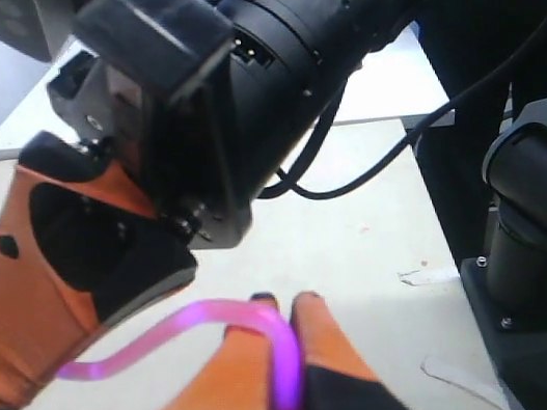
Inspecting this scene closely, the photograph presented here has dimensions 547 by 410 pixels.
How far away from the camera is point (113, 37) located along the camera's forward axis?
0.111 meters

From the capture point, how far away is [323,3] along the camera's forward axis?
0.167 meters

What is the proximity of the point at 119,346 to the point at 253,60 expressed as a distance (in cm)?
37.8

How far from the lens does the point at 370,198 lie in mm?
574

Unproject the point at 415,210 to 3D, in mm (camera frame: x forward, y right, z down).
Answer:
(553, 154, 6)

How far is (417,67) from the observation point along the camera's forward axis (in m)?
0.783

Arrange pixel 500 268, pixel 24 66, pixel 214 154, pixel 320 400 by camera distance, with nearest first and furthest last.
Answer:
1. pixel 320 400
2. pixel 214 154
3. pixel 500 268
4. pixel 24 66

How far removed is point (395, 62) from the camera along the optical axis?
2.636 ft

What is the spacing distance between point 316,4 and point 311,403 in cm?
13.1

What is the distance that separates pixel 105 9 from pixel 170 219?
6.6cm

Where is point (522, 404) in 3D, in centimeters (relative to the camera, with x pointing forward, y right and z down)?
(40.0, 19.3, 15.4)

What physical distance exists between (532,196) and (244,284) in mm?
270

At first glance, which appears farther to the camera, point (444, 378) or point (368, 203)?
point (368, 203)

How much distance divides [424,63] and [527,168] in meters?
0.486

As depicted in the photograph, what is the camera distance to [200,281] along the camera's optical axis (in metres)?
0.512

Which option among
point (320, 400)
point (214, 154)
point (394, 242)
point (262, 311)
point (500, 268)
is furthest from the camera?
point (394, 242)

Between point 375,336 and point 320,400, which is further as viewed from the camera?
point 375,336

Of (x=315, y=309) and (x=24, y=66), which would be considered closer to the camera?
(x=315, y=309)

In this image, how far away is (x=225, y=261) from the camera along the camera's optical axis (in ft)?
1.735

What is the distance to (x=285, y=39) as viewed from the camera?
15.9 cm

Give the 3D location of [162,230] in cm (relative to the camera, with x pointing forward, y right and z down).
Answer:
(15.6, -3.4, 0.8)

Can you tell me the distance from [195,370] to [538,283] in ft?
0.916

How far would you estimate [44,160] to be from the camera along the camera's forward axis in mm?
140
